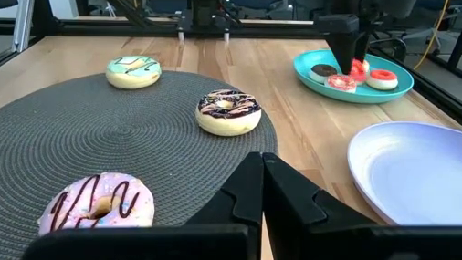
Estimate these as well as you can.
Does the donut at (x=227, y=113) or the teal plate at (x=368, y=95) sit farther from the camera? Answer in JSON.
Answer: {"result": "teal plate"}
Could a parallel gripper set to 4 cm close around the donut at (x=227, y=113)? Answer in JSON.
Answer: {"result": false}
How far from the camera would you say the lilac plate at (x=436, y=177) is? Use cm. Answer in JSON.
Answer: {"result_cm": 32.1}
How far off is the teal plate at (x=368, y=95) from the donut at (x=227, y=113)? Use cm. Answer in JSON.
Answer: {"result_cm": 22.6}
